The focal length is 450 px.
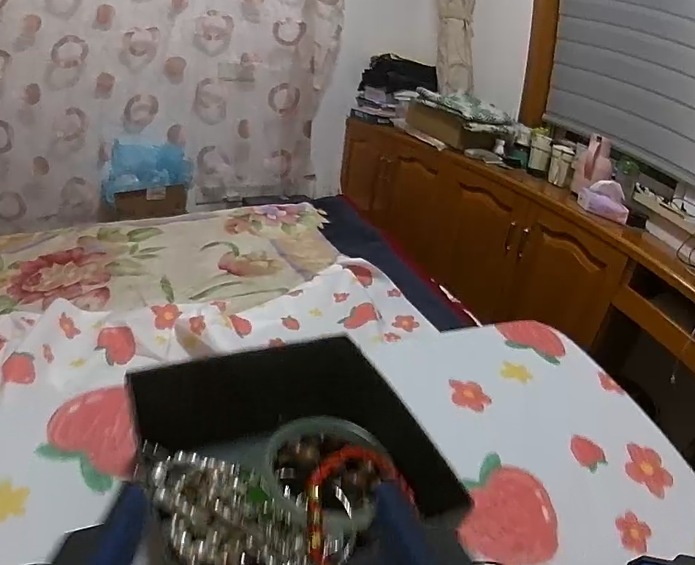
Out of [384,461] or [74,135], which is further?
[74,135]

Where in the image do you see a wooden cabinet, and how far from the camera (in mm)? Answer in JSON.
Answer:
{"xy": [519, 228], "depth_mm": 1438}

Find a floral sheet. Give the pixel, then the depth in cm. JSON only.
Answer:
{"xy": [88, 270], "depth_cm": 94.3}

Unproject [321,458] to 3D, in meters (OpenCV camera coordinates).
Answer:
(-0.012, 0.090, 0.218)

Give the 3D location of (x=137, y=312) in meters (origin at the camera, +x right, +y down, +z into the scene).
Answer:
(-0.385, 0.046, 0.763)

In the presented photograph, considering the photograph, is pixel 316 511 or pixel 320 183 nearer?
pixel 316 511

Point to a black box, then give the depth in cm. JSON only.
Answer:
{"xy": [248, 388], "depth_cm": 23.7}

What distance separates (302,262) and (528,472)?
91.8 cm

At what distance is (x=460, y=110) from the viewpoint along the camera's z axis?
157.7 centimetres

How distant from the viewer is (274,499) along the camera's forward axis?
187 millimetres

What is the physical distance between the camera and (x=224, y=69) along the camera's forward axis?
180.5 centimetres

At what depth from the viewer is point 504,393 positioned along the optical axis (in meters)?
0.33

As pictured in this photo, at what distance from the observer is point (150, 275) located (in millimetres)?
973

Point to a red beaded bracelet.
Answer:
[354, 453]

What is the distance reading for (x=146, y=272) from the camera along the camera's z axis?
0.98m

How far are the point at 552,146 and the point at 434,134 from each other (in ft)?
1.58

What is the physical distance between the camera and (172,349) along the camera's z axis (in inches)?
27.06

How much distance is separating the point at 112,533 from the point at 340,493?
6.04 inches

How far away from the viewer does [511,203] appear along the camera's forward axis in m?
1.46

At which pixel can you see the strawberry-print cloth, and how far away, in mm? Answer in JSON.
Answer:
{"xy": [519, 402], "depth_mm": 329}

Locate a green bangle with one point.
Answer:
(322, 436)

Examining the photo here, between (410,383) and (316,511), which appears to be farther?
(410,383)

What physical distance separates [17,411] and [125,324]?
1.740ft
